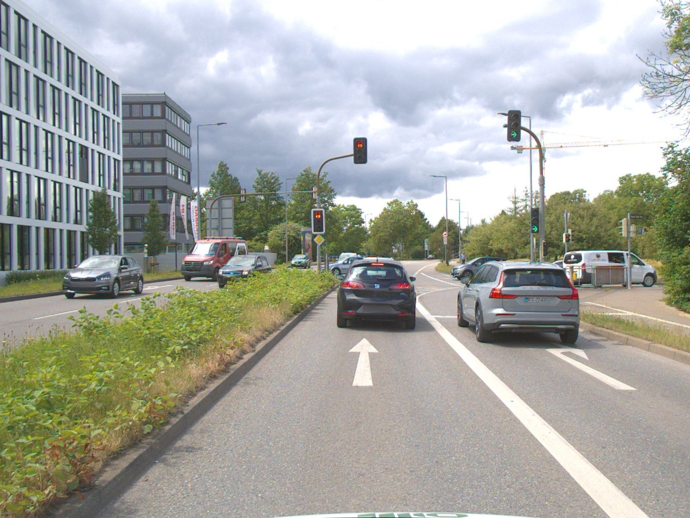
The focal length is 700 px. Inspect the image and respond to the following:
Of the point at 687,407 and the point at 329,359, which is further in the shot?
the point at 329,359

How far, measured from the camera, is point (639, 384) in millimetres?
8669

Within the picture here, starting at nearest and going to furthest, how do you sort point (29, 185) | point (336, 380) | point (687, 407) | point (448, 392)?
1. point (687, 407)
2. point (448, 392)
3. point (336, 380)
4. point (29, 185)

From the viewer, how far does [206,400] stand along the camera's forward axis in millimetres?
7001

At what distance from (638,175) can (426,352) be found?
7368cm

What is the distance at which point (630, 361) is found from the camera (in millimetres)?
10697

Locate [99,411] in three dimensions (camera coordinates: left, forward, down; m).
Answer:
(1.91, 5.52, 1.13)

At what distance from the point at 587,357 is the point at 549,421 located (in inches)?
188

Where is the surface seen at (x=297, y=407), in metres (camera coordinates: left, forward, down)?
(0.50, 7.41, 1.49)

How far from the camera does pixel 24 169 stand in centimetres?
4967

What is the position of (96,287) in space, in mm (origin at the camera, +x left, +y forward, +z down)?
(8644, 24653, 939)

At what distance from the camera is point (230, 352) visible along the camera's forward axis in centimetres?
856

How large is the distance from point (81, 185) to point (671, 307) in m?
50.0

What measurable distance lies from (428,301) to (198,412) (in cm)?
1917

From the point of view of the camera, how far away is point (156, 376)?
7.09 m

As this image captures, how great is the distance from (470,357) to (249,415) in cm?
493

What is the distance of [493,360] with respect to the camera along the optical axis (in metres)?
10.8

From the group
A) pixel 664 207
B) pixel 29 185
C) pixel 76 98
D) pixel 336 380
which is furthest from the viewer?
pixel 76 98

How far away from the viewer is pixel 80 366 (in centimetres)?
704

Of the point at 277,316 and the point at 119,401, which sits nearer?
the point at 119,401

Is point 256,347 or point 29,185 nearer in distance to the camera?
point 256,347

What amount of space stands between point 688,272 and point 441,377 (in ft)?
52.3

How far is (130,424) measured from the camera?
524 cm
